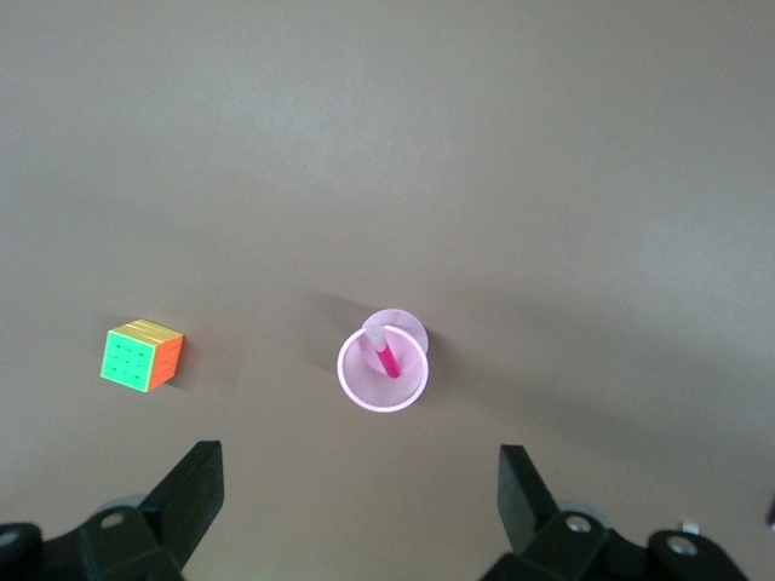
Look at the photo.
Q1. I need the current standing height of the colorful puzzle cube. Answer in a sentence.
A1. As it sits, the colorful puzzle cube is 5.8 centimeters tall.

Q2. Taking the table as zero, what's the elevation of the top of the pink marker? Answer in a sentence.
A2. The top of the pink marker is 10.9 centimeters above the table.

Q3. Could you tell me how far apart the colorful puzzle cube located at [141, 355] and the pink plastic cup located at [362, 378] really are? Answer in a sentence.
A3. distance from the colorful puzzle cube located at [141, 355] to the pink plastic cup located at [362, 378] is roughly 25.7 centimeters

